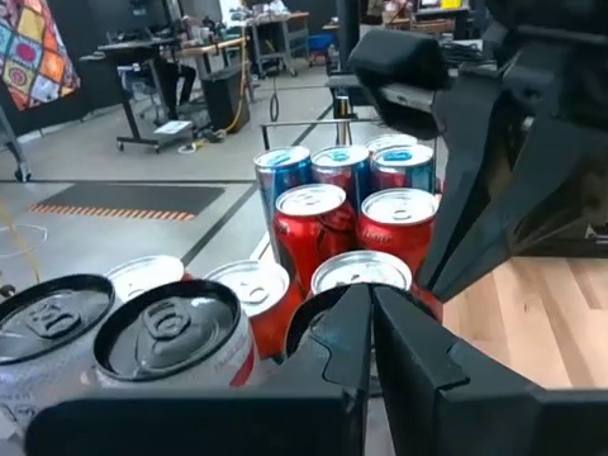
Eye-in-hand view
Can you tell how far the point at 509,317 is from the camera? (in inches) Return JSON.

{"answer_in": 15.8}

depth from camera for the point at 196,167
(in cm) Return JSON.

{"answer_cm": 354.7}

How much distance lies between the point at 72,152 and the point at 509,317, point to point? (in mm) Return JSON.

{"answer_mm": 4860}

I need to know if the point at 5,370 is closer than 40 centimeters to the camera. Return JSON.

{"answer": true}

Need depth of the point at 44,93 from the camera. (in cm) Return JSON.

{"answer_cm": 517.5}

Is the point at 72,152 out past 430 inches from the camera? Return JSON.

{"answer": false}

